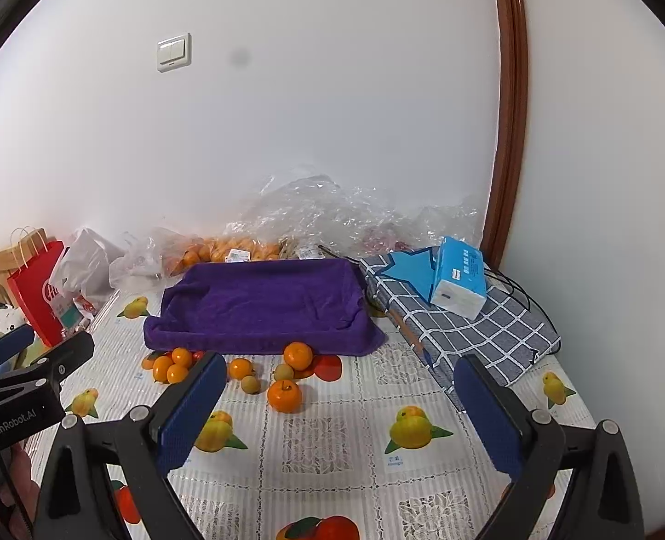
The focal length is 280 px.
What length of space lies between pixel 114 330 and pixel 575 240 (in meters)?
0.938

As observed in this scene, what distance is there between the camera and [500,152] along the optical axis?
0.579 m

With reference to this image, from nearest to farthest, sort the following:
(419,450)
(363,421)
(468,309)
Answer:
(419,450) < (363,421) < (468,309)

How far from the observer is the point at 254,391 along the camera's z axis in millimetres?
338

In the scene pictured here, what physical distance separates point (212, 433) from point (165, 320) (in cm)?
20.9

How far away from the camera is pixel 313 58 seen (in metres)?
0.486

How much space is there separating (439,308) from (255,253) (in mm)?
390

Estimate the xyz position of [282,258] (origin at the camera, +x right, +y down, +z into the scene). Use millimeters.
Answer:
(-106, -25, 596)

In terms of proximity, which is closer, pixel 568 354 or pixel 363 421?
pixel 363 421

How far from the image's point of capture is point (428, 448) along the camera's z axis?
0.880 feet

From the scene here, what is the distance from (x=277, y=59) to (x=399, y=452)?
725 mm

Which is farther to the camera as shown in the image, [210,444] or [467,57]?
[467,57]

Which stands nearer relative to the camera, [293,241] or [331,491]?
[331,491]

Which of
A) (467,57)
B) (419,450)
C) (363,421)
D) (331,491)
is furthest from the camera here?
(467,57)

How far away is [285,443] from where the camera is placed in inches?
11.16

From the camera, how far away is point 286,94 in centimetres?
52.9

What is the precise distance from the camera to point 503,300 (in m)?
0.450

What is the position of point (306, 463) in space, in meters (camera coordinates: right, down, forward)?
(-0.030, 0.214, 0.260)

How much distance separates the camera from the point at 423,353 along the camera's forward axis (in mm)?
371

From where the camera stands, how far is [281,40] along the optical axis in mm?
457

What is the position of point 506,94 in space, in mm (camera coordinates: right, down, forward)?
(415, -427, 490)

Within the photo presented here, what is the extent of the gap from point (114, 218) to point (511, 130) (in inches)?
43.08

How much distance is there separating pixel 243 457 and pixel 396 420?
0.623ft
